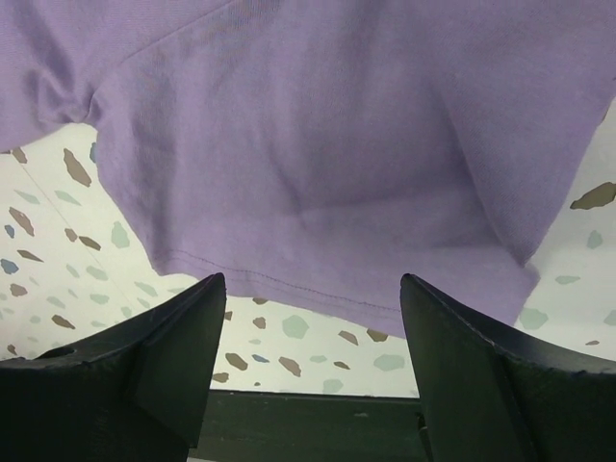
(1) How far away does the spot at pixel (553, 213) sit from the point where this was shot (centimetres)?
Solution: About 13.7 centimetres.
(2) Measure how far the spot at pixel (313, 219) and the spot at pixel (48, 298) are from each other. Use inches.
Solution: About 9.0 inches.
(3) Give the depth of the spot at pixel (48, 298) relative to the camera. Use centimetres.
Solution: About 27.6 centimetres.
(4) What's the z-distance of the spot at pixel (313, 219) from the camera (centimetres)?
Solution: About 17.2 centimetres.
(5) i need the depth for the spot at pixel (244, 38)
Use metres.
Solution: About 0.132 metres.
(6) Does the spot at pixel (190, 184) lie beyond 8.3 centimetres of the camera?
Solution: Yes.
